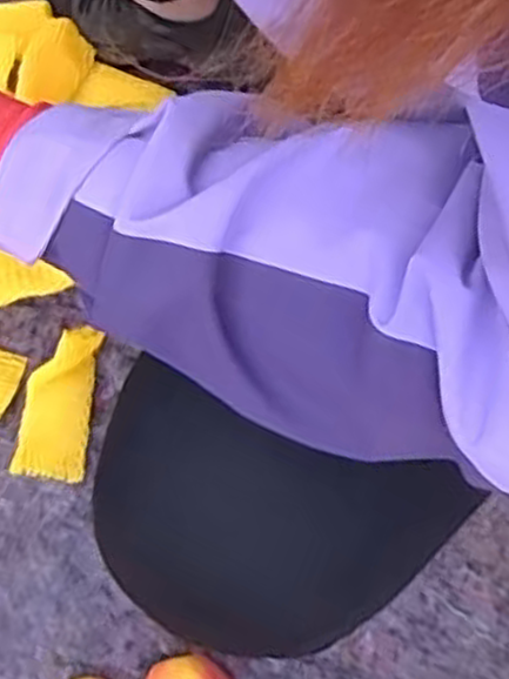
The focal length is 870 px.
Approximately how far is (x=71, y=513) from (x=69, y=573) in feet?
0.167

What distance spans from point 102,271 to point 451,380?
0.132 m

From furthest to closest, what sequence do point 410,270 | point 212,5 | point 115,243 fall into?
point 212,5 > point 115,243 > point 410,270

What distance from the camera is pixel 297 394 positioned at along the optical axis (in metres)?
0.311

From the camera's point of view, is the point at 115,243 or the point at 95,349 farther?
the point at 95,349

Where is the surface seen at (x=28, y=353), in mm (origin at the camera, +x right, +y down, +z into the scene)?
(-219, 11, 850)

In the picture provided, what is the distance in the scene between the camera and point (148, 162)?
0.311 metres

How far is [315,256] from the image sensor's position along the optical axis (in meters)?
0.295

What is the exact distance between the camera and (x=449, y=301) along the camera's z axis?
27.1 centimetres

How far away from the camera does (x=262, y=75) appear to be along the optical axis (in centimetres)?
85.1

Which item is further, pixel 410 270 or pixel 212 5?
pixel 212 5

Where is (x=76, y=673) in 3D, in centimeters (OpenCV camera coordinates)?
(-15.6, 28.9, 80.5)

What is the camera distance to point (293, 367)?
306 mm

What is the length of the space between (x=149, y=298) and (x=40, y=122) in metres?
0.088

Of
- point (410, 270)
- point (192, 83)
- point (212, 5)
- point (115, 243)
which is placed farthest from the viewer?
point (192, 83)

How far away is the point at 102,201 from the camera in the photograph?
323mm

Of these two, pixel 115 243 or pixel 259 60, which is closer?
pixel 115 243

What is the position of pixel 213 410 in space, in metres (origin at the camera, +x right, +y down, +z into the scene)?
(-0.018, 0.029, 0.379)

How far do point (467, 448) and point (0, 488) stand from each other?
2.130 feet

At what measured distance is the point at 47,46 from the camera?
838 millimetres

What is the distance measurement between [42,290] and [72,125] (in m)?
0.521

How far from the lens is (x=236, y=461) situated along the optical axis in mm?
373

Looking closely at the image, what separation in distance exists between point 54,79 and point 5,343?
0.267m
